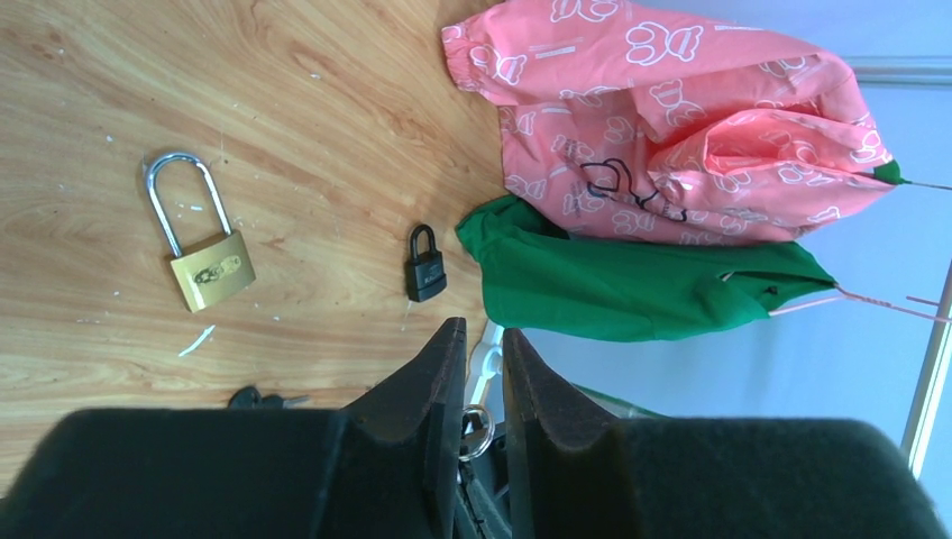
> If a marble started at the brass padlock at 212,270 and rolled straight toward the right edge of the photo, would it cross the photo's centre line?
Yes.
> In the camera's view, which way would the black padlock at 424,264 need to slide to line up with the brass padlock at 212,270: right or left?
Left.
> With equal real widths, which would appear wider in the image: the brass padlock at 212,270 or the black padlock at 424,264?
The brass padlock.
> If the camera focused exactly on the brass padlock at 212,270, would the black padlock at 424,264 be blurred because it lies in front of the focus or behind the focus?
Behind the focus.
